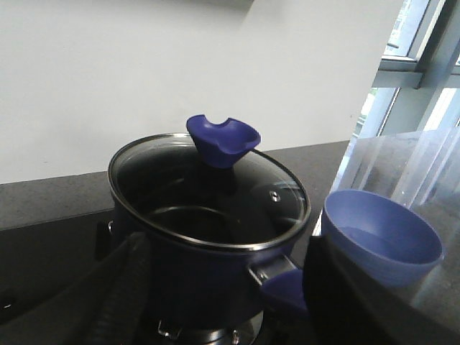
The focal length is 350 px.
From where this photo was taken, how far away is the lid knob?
Approximately 269 mm.
